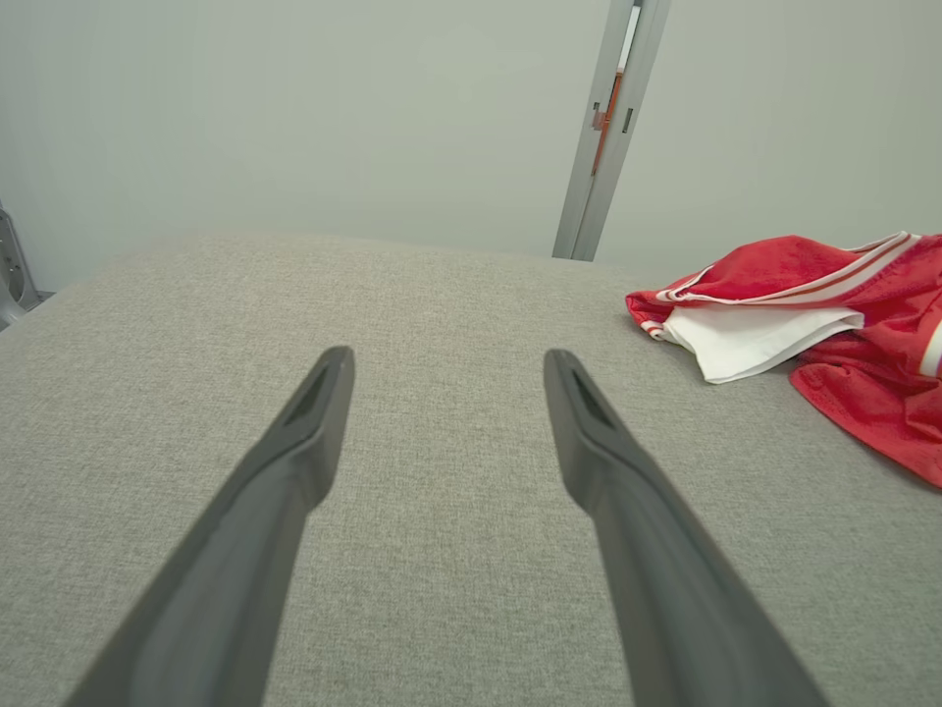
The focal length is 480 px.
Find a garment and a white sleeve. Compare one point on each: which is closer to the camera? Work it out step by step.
Garment: pixel (902, 310), depth ≈ 29.7 cm
White sleeve: pixel (741, 340), depth ≈ 33.8 cm
Comparison: 29.7 < 33.8
Closer to the camera: garment
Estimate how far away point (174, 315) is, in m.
0.346
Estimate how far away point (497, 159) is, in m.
0.756
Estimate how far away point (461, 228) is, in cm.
81.7
